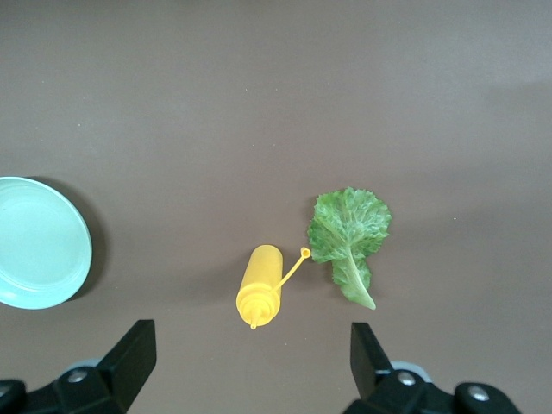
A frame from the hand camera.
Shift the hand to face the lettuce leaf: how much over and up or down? 112 mm to the right; 4 mm up
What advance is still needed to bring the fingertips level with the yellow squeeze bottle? 175 mm
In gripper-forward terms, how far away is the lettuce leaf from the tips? 298 mm
